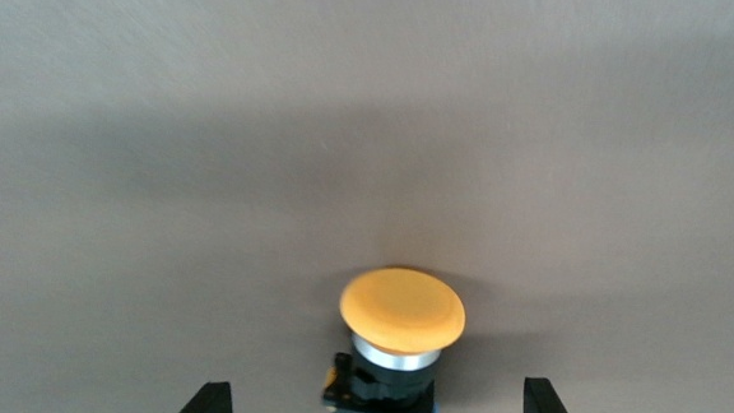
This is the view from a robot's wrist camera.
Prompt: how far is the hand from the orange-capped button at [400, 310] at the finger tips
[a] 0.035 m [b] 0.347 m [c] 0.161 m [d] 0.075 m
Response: a

